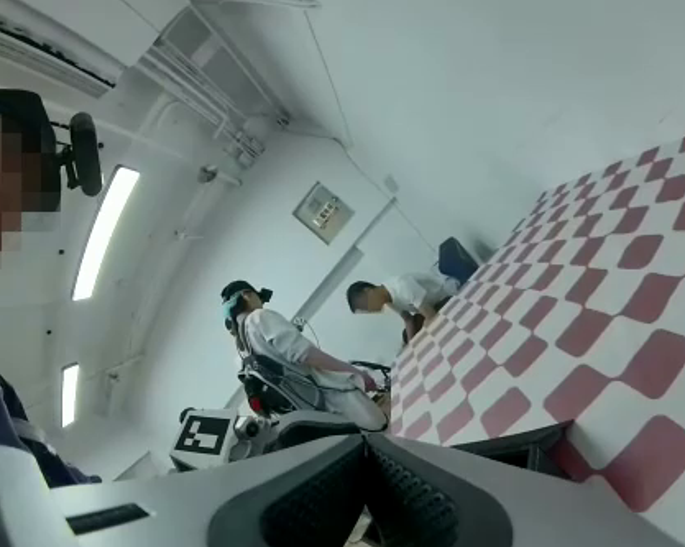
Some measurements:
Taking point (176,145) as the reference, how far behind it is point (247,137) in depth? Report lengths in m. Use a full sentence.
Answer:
The distance from the camera to point (247,137) exceeds that to point (176,145) by 0.41 meters.
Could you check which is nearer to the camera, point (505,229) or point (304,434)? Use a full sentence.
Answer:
From the camera's viewpoint, the closer of point (505,229) and point (304,434) is point (304,434).
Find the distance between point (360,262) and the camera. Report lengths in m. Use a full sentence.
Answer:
In camera coordinates, point (360,262) has a depth of 2.71 meters.
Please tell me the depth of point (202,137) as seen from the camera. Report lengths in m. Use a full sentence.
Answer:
Looking through the camera, point (202,137) is about 2.31 meters away.
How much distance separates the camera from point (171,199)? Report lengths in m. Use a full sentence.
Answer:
Point (171,199) lies at roughly 2.52 meters from the camera.
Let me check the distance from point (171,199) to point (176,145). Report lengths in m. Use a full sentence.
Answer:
As the crow flies, point (171,199) to point (176,145) is 0.63 meters.
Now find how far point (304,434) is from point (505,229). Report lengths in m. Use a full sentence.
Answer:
The straight-line distance between point (505,229) and point (304,434) is 1.65 meters.
